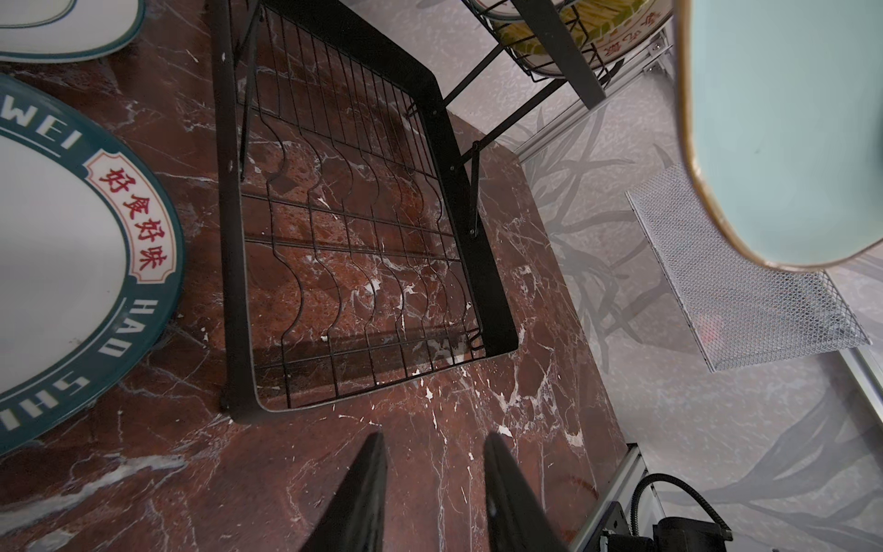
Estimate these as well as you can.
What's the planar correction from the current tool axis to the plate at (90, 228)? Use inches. left 8.4, up 1.0
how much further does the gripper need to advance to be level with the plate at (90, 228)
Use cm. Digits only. 11.8
